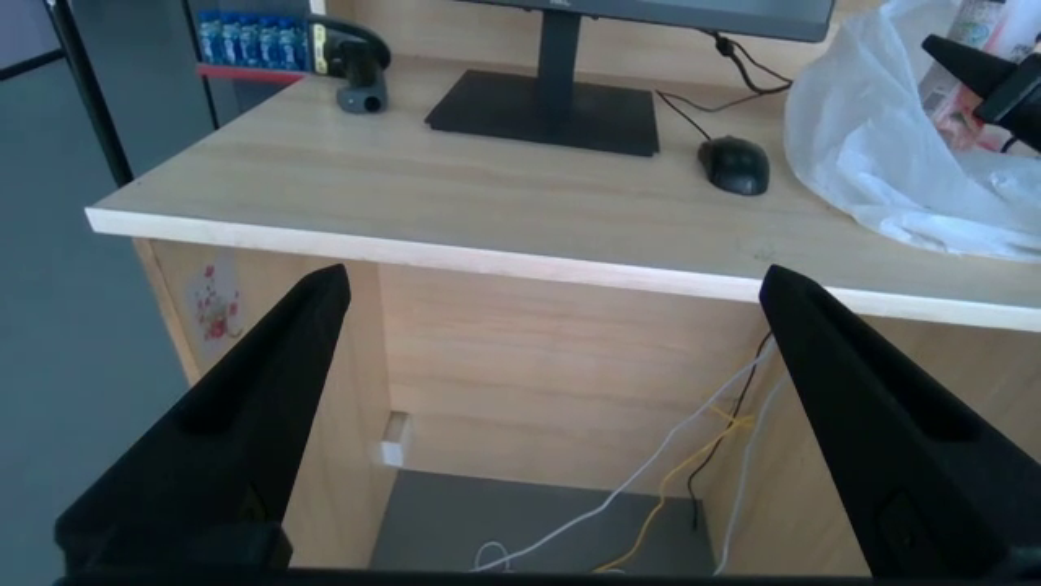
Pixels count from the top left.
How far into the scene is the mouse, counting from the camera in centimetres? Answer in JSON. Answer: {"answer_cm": 45.5}
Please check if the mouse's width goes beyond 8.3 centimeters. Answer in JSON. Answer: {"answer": false}
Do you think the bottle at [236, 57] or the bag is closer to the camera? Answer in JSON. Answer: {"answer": "bag"}
